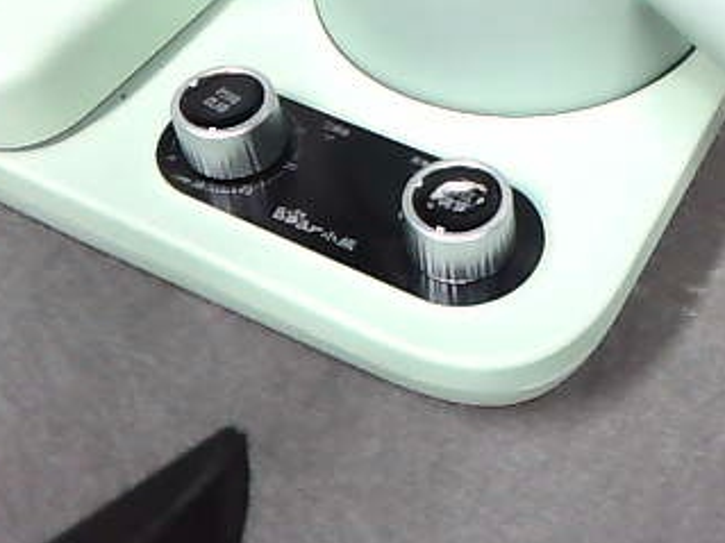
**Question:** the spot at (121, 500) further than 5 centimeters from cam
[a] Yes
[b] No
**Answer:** [a]

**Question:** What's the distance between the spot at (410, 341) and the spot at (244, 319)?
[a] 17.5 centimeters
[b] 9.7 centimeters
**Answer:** [b]

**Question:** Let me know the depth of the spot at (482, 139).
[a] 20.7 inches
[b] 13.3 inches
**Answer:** [b]

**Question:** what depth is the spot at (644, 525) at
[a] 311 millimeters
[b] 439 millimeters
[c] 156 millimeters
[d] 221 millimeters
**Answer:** [a]

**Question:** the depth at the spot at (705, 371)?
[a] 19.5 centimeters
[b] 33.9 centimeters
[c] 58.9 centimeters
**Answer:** [b]

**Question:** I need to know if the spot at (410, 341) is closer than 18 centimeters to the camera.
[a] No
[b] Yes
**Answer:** [a]

